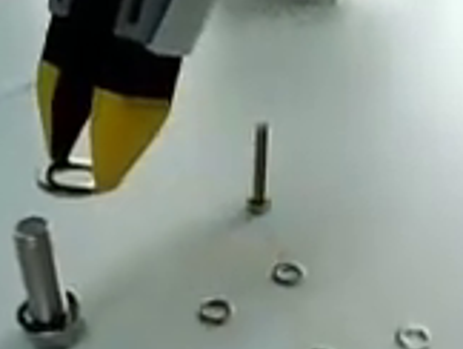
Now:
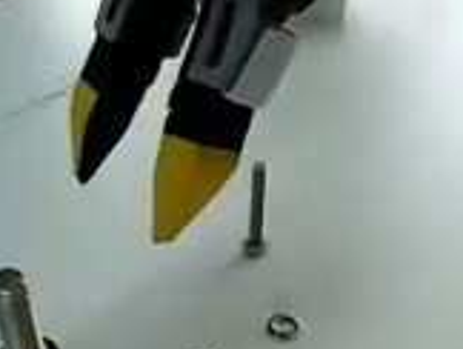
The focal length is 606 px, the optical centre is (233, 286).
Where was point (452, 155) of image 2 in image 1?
[444, 122]
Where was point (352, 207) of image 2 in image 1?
[349, 168]
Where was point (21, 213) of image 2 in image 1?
[31, 180]
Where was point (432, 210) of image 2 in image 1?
[426, 170]
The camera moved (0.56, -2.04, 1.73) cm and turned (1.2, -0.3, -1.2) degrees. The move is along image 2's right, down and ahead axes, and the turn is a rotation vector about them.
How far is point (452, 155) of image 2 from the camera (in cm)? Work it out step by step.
In image 1: (444, 122)
Lens distortion: too large to triangulate
Depth by eye ~ 51.7 cm
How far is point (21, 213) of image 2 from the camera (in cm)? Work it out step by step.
In image 1: (31, 180)
Lens distortion: too large to triangulate
Depth by eye ~ 41.2 cm
